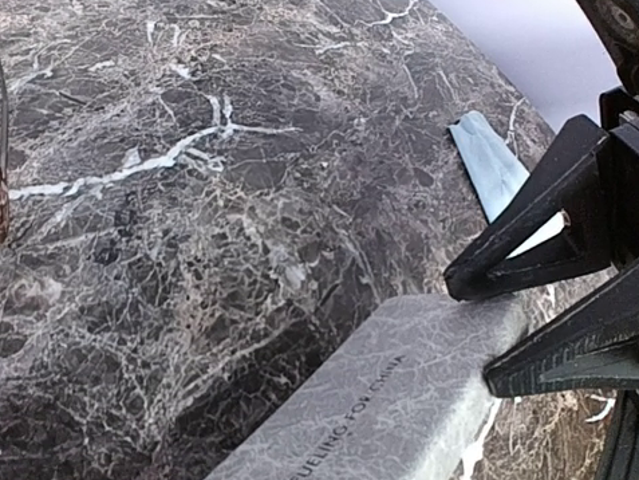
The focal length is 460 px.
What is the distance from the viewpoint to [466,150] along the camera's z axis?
0.346 m

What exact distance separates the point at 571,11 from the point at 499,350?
0.514m

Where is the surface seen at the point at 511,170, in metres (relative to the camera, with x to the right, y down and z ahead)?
(0.166, -0.061, 0.373)

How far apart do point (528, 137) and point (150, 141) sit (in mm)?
378

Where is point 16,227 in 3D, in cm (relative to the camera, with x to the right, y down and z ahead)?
(-12.4, -0.7, 16.1)

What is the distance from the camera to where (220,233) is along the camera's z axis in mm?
208

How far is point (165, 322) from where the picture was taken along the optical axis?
17.5cm

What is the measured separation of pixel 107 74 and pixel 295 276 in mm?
150

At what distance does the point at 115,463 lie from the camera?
0.456 ft

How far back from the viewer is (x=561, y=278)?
173 millimetres

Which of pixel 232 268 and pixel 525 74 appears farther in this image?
pixel 525 74

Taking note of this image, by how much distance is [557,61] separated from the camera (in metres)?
0.491

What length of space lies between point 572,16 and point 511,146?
23.5 centimetres

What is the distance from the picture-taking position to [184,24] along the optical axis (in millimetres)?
270

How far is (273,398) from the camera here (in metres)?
0.181

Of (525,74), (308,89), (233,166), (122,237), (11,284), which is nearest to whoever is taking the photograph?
(11,284)

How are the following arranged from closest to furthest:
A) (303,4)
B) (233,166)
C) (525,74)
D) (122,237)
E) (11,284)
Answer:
(11,284) < (122,237) < (233,166) < (303,4) < (525,74)

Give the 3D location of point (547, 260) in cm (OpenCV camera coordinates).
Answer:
(9.1, 0.7, 16.9)

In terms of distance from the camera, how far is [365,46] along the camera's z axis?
362mm

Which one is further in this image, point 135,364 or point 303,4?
point 303,4

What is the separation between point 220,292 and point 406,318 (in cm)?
7.9

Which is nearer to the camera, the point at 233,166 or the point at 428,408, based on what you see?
the point at 428,408

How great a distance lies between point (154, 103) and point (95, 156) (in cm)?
4.9
